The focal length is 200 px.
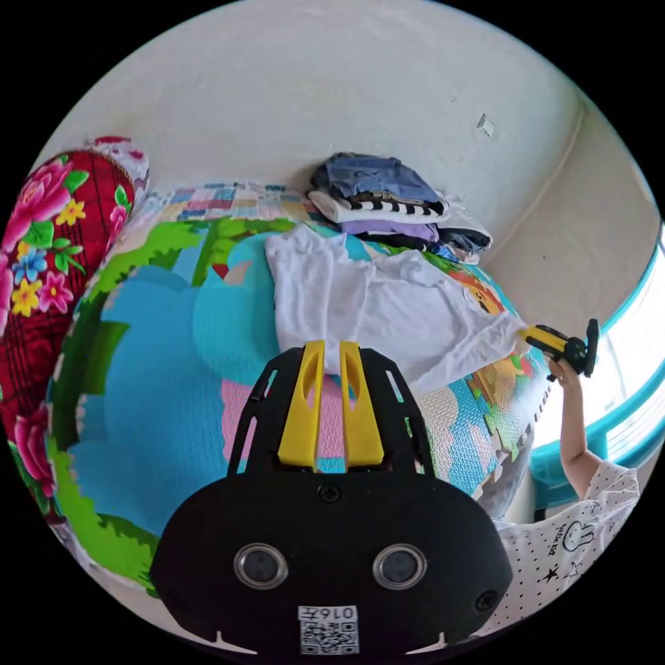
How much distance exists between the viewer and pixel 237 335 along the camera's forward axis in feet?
0.736

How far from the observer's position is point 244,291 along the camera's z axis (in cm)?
26.5

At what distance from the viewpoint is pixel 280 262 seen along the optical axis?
11.75 inches

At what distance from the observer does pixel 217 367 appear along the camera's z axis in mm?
194

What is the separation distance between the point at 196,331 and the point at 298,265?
187 mm

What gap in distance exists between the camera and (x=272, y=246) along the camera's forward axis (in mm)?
319

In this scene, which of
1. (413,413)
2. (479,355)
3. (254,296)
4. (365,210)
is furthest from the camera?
(365,210)

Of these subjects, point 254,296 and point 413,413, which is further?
point 254,296

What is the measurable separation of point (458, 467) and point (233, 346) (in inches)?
13.55

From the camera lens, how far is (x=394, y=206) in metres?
0.457

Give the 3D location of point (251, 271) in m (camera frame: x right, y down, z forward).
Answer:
(-0.137, -0.112, 0.293)

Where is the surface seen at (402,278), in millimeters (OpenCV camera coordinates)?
(144, -131, 391)

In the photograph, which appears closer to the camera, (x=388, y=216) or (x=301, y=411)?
(x=301, y=411)

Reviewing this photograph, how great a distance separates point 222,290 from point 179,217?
1.063 ft

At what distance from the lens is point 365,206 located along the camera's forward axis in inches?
16.77

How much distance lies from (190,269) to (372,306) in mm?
306

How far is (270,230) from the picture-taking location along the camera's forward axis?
14.93 inches

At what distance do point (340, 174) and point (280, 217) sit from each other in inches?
9.25

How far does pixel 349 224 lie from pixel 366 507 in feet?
1.732

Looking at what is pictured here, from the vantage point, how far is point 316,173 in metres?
0.506

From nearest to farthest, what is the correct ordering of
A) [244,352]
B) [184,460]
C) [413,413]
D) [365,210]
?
1. [413,413]
2. [184,460]
3. [244,352]
4. [365,210]

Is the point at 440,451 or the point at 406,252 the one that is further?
the point at 406,252

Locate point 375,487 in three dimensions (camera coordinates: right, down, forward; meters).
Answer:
(0.012, 0.043, 0.047)
